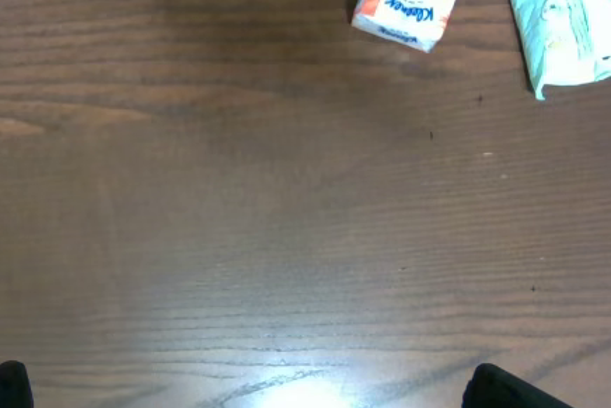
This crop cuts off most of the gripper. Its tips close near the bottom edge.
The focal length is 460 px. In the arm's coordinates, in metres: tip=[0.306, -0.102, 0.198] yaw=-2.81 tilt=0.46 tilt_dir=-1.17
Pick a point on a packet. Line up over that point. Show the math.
Packet: pixel (592, 42)
Where the gripper would land: (255, 279)
Error right in the image ≈ 0.200 m
Error up in the image ≈ 0.146 m
Image right, in the arm's axes = (cos(yaw), sin(yaw)) = (cos(-2.81), sin(-2.81)) = (-0.946, -0.326)
Image up, in the arm's axes = (-sin(yaw), cos(yaw)) = (0.326, -0.946)
Move = error right · image right + error up · image up = 0.200 · (-0.946, -0.326) + 0.146 · (0.326, -0.946) = (-0.142, -0.203) m
Target = tip + move = (0.306, -0.102) + (-0.142, -0.203) = (0.164, -0.305) m
Length of the move = √((-0.142)² + (-0.203)²) = 0.248 m
Lined up to begin with (within 0.02 m)? 0.248 ≥ 0.02, so no
